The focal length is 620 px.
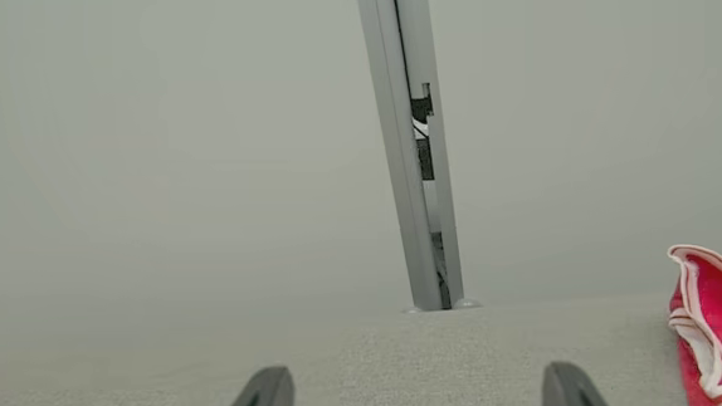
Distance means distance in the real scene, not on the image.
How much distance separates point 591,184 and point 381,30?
0.288m

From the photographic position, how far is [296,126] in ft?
2.417

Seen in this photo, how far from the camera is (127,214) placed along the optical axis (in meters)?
0.796

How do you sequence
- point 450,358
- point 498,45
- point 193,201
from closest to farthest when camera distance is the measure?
point 450,358 < point 498,45 < point 193,201

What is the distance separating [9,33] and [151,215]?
25.2cm

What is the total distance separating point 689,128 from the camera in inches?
25.91

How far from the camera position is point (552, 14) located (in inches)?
25.83

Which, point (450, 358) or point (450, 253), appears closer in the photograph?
point (450, 358)

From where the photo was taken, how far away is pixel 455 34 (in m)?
0.682

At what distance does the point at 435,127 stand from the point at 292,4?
20.2 cm

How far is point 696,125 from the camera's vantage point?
25.79 inches

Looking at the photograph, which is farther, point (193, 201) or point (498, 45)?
point (193, 201)

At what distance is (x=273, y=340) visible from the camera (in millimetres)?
467

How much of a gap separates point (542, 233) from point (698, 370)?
423mm

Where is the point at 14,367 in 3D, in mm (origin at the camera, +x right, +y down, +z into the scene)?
(-282, 135, 511)

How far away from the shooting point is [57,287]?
33.11 inches

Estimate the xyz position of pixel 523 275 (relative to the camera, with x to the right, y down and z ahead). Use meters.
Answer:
(0.199, 0.090, 0.747)

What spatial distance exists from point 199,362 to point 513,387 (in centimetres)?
23.3

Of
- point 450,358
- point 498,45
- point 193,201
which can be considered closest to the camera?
point 450,358

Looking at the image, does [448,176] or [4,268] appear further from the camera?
[4,268]

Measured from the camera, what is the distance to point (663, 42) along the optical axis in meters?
0.641

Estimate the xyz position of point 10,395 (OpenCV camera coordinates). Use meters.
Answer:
(-0.260, 0.143, 0.464)

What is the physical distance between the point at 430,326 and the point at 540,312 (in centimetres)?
8.0
